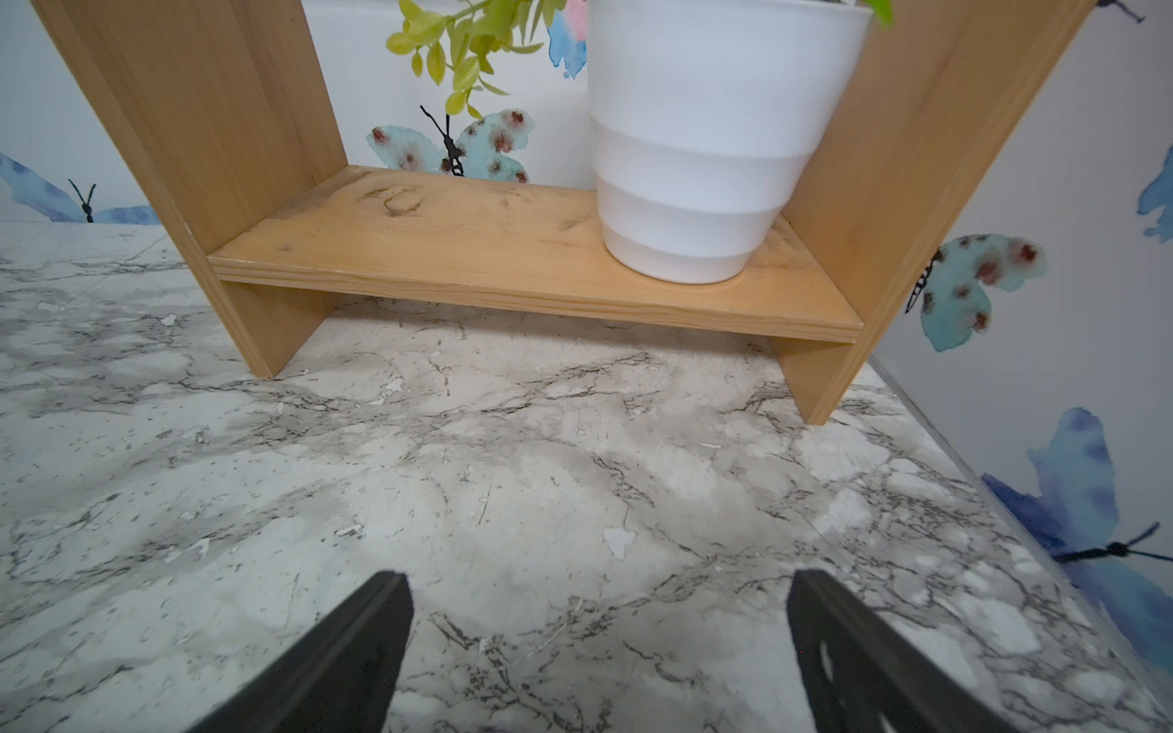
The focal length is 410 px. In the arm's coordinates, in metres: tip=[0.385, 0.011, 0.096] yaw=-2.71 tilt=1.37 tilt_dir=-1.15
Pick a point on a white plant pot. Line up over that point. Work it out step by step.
White plant pot: pixel (704, 140)
Spot straight below the gripper: (574, 715)
Error right in the picture ~ 0.046 m
Error up in the picture ~ 0.157 m
Picture right, in the arm's axes = (cos(yaw), sin(yaw)) = (cos(-2.71), sin(-2.71)) = (-0.908, -0.418)
Picture up, in the arm's axes = (-sin(yaw), cos(yaw)) = (0.418, -0.908)
Move = error right * picture right + error up * picture up = 0.046 * (-0.908, -0.418) + 0.157 * (0.418, -0.908) = (0.024, -0.162) m
Goal = tip + move = (0.385, 0.011) + (0.024, -0.162) = (0.409, -0.151) m
Distance to move = sqrt(0.024**2 + (-0.162)**2) = 0.164 m
Lined up before moving (within 0.02 m)? 0.164 >= 0.02, so no
